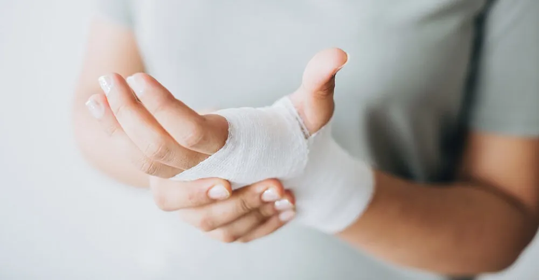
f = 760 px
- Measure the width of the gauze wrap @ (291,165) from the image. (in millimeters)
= 67
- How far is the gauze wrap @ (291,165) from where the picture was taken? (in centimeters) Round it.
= 56
